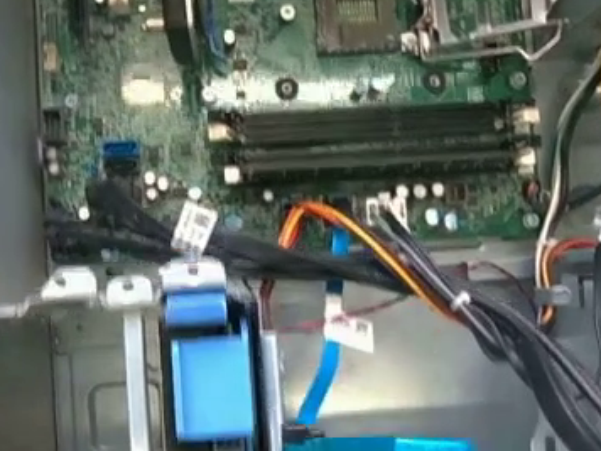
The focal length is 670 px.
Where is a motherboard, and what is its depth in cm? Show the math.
Position in the image: (281, 24)
Edges: (39, 41), (527, 41)
Span in pixels = 527 - 39 = 488 px
True span ≈ 23.9 cm
Distance = focal length × true span / span in pixels = 670 × 23.9 / 488 = 32.8 cm
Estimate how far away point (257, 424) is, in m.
0.19
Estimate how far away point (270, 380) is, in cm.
19.6
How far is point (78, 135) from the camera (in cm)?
32.4
